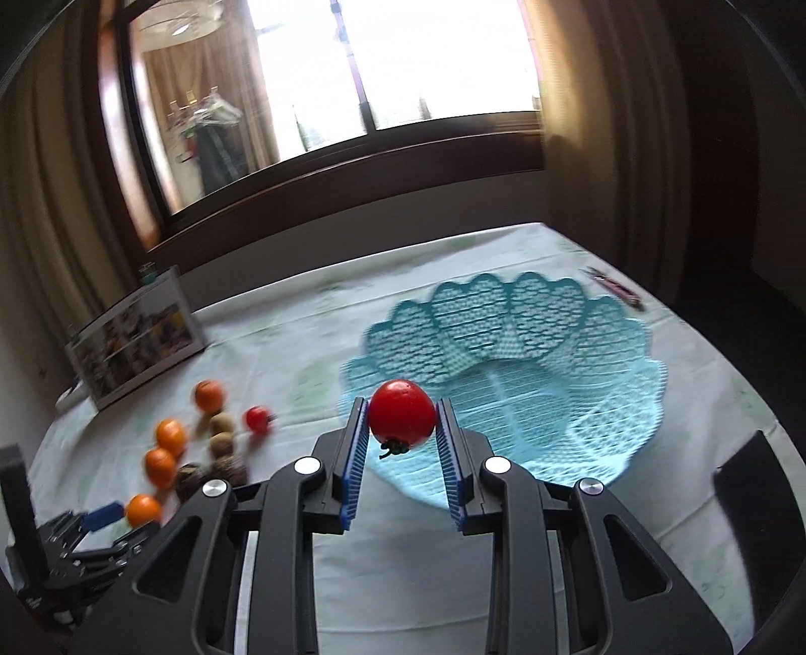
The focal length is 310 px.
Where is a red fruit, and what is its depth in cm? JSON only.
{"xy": [401, 412], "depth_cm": 11.3}
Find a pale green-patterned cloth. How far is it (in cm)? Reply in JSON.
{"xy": [401, 585], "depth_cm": 13.1}
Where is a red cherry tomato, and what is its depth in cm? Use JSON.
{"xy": [258, 417], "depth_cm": 24.6}
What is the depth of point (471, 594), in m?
0.12
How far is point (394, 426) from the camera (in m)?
0.11
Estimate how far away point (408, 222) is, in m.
0.73
